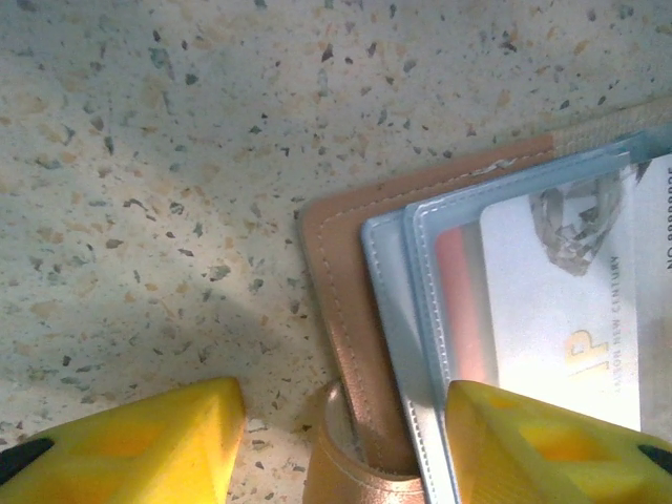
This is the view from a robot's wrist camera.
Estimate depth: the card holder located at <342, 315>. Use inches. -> 3.5 inches
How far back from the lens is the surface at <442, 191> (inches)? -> 3.4 inches
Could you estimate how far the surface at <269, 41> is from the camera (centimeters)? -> 7.6 centimeters
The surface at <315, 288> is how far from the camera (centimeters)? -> 8.9 centimeters
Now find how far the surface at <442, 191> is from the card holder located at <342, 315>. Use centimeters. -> 3.4 centimeters
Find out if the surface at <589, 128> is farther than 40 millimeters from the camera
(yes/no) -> Yes
